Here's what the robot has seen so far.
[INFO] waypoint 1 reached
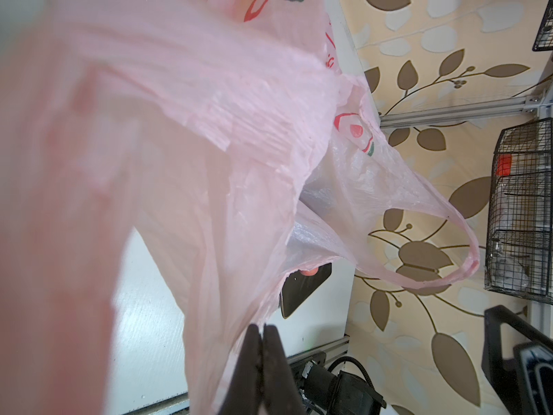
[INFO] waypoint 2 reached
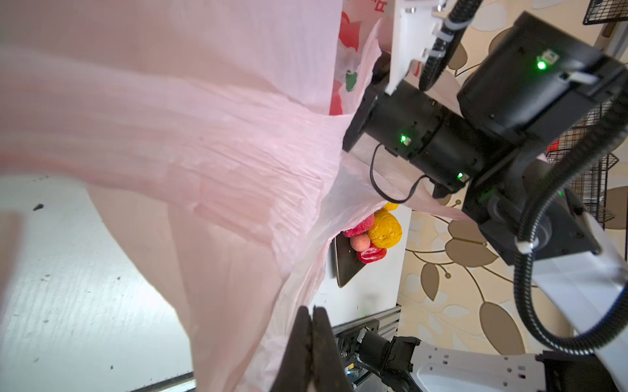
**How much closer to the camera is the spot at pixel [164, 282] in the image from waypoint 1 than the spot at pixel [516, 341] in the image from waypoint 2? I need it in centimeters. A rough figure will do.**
34cm

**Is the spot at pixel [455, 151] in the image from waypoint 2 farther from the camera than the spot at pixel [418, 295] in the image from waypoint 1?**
No

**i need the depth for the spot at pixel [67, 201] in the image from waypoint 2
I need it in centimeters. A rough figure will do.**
15cm

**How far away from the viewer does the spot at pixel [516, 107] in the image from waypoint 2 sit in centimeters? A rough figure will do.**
14cm

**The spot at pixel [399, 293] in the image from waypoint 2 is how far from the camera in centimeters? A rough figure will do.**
78cm

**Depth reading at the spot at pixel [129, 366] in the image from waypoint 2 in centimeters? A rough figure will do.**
19cm

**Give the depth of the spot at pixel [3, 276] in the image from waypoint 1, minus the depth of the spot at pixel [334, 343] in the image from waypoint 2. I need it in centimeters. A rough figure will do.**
7cm

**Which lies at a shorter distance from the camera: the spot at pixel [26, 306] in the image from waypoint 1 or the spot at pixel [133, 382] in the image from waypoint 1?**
The spot at pixel [26, 306] in the image from waypoint 1

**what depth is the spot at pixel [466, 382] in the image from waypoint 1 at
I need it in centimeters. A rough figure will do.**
61cm

